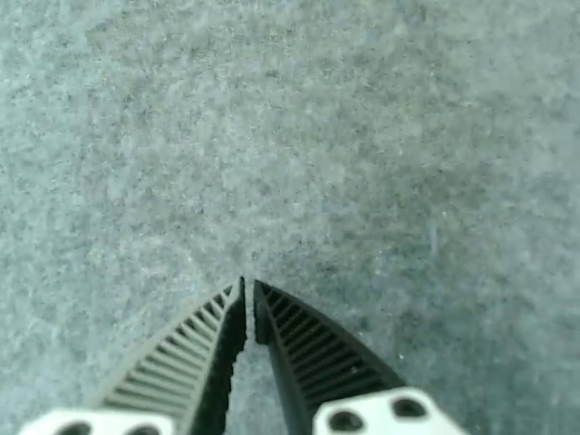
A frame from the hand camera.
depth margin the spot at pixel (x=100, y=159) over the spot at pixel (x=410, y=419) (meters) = 0.10
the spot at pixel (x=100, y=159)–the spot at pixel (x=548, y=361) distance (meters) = 0.18
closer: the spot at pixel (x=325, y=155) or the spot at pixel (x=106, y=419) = spot at pixel (x=106, y=419)
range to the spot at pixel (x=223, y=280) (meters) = 0.15
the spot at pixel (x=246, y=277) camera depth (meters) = 0.15
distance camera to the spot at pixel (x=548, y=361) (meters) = 0.14
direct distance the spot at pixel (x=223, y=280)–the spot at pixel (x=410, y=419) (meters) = 0.09
